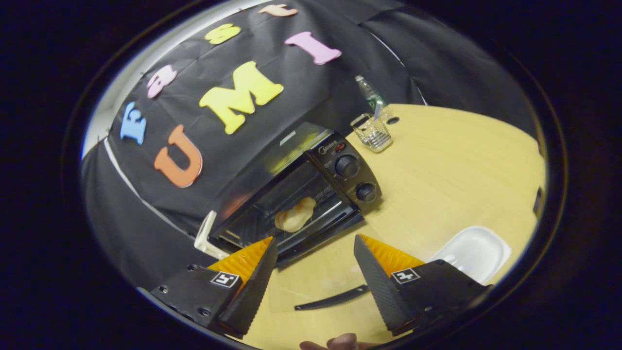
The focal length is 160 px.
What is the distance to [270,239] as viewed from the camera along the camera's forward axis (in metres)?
0.137

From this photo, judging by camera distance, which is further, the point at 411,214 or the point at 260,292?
the point at 411,214

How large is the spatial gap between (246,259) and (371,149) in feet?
1.496

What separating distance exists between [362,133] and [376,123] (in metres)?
0.059

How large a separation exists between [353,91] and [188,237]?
1250 millimetres

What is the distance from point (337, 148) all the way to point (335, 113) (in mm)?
547

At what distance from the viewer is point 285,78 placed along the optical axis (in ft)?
1.908

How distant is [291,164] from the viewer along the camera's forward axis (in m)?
0.219

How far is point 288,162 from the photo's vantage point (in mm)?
227

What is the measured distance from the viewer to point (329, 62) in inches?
22.51

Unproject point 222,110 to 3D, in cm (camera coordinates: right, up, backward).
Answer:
(-42.1, 36.6, -58.4)

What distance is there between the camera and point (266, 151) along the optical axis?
2.243 feet

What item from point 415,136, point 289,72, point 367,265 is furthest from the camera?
point 289,72

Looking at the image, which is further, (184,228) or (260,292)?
(184,228)

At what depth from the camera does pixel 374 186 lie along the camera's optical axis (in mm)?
268

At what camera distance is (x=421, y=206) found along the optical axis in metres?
0.222

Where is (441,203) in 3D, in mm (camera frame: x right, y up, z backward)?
(221, -49, -194)

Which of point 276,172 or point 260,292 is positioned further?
point 276,172

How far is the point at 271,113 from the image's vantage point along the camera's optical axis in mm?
639

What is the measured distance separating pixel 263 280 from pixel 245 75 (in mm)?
834

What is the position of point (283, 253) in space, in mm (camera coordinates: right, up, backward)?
(-59, -180, -294)

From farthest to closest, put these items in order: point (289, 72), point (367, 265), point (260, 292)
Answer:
point (289, 72) → point (367, 265) → point (260, 292)

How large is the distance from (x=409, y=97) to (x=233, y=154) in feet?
3.557
